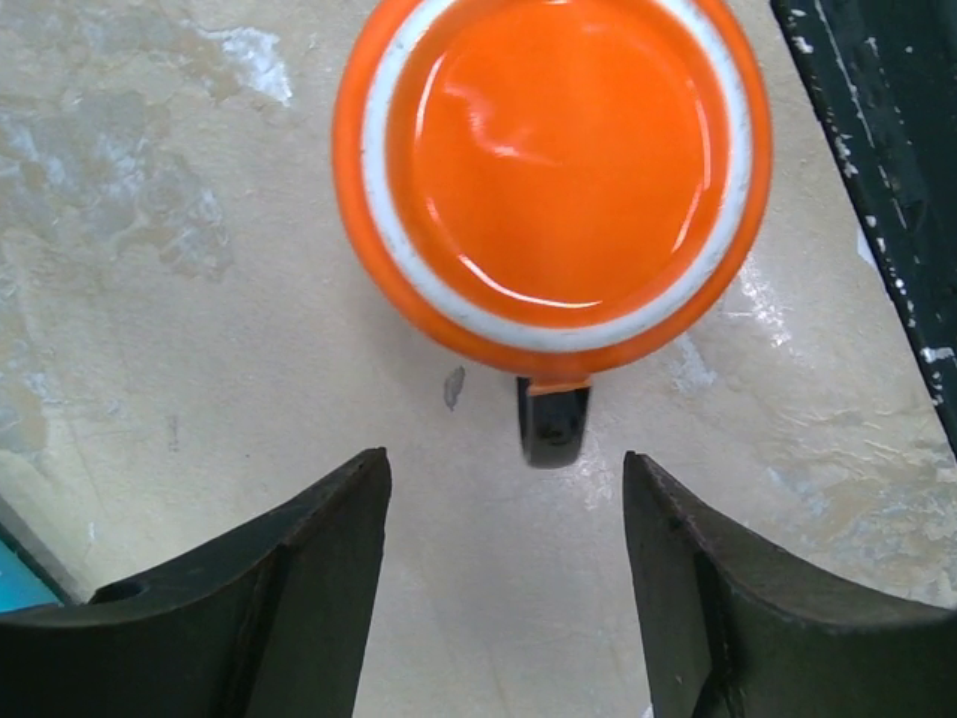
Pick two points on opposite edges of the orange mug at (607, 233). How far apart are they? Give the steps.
Actual size ≈ 7.5 cm
Opposite edges: (349, 233), (755, 233)
Size in the image = 755 − 349 = 406 px
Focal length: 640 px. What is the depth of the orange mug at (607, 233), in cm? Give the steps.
Distance = focal length × actual size ÷ size in the image = 640 × 7.5 ÷ 406 = 11.8 cm
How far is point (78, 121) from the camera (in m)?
0.18
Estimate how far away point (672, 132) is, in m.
0.11
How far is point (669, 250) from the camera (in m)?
0.12
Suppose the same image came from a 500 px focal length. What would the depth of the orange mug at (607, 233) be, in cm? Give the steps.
Distance = focal length × actual size ÷ size in the image = 500 × 7.5 ÷ 406 = 9.2 cm
